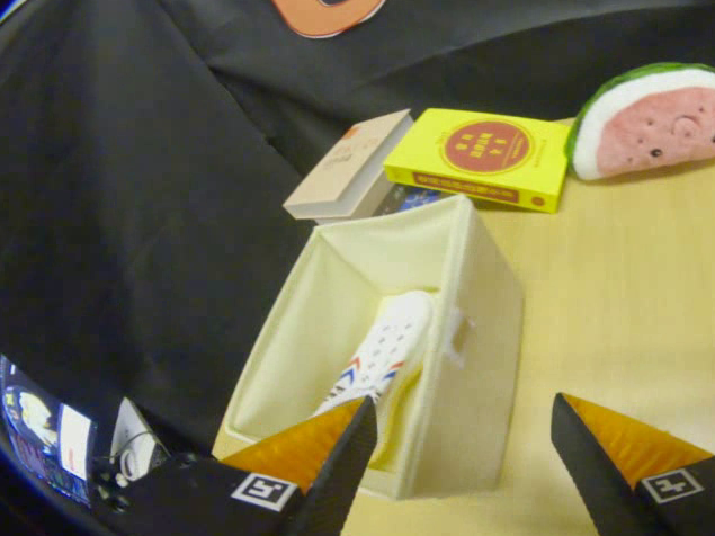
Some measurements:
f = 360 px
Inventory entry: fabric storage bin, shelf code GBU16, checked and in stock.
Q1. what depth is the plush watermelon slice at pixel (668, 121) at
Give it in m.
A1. ~0.276 metres

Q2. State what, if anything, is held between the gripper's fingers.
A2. Nothing is held between the gripper's fingers.

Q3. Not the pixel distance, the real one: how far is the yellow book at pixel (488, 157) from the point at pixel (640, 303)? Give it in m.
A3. ~0.309 metres

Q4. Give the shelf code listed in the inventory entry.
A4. The shelf code is GBU16.

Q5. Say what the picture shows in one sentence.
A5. A gripper with orange-lined fingers is over a pale wooden surface with an open cream box holding a white patterned item, some books and a plush watermelon slice, against a dark cloth backdrop.

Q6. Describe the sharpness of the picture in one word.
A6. Soft

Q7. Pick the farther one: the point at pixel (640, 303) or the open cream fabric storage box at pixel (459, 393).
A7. the point at pixel (640, 303)

